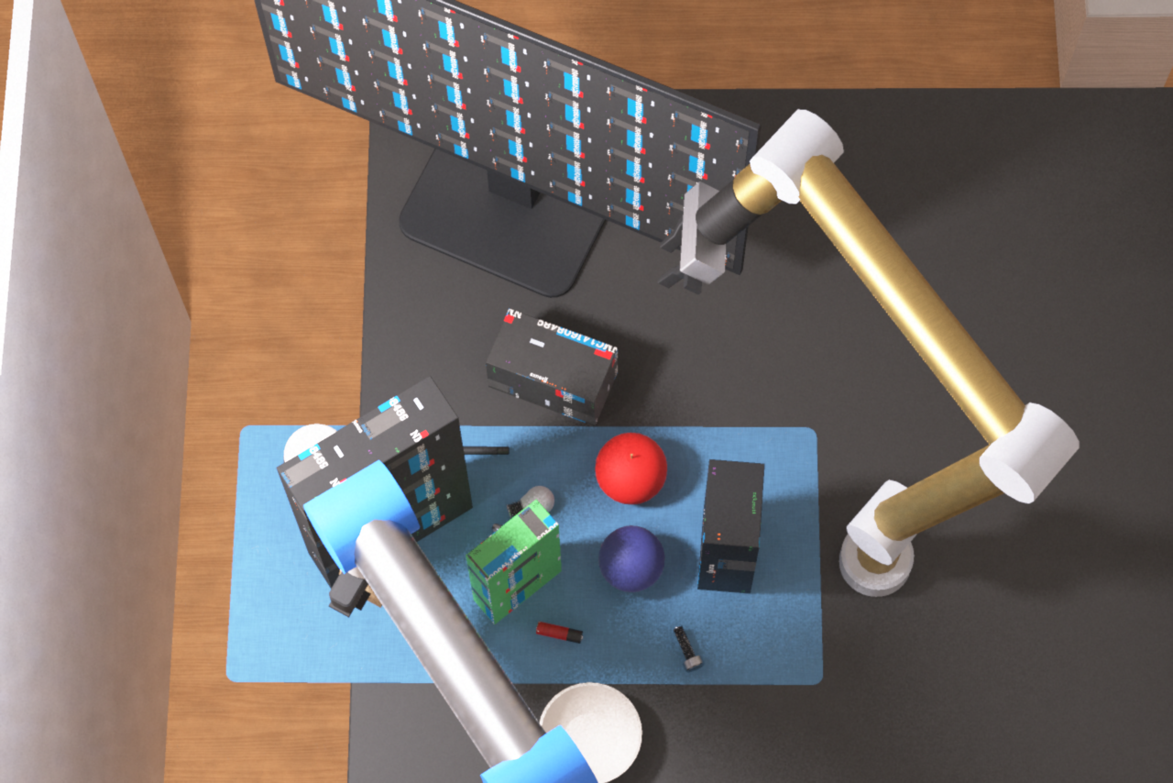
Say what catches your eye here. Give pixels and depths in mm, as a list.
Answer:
- box [408, 452]: 2552 mm

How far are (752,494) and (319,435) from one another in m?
0.482

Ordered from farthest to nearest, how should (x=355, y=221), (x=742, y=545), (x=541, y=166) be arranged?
1. (x=355, y=221)
2. (x=541, y=166)
3. (x=742, y=545)

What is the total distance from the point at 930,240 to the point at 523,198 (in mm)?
475

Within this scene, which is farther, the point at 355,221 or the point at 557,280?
the point at 355,221

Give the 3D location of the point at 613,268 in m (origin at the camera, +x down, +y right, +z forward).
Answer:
(-0.143, 0.031, 2.929)

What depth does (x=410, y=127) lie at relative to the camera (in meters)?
2.862

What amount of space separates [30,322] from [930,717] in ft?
3.455

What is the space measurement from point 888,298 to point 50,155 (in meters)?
1.001

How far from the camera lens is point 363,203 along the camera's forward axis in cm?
379.4

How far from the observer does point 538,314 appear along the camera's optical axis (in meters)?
2.909

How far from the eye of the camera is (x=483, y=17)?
8.319 ft

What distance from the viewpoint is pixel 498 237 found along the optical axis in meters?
2.933

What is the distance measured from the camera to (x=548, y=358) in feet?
9.207

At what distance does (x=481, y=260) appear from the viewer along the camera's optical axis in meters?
2.923

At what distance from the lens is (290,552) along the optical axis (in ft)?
9.221

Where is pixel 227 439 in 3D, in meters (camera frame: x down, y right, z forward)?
(0.070, -0.519, 3.663)
